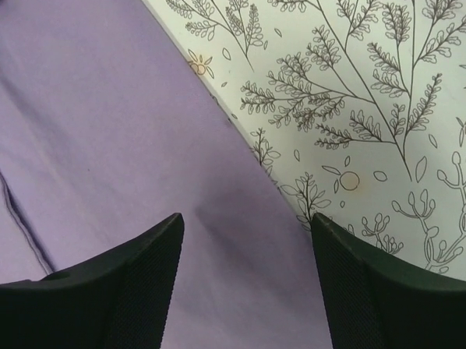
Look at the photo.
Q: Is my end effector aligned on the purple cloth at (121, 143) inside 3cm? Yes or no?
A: No
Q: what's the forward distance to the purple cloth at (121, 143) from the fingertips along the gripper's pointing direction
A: About 4.3cm, forward only.
